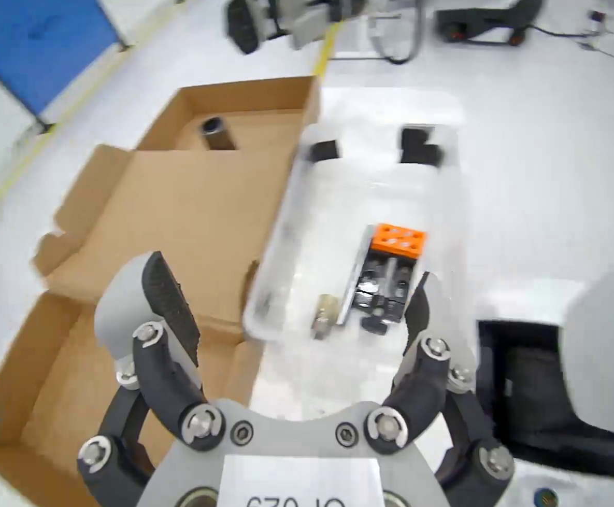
> Report the depth value at the orange block at <400, 239>. Answer in inches. Number only.
12.0
> If you measured straight from the orange block at <400, 239> to the spot at pixel <148, 133> with a ruler, what would you get? Answer in inches. Number only.
19.9
> Say the depth of the small metal fitting at <323, 314>. Answer in inches. Number only.
12.3
> How far does the small metal fitting at <323, 314> sit from the black clamp at <381, 293>? Answer in inches. Number only.
3.0
> Estimate the depth separation of the spot at pixel <148, 133> relative to the spot at pixel <279, 398>. Answer in inches. Number only.
7.5
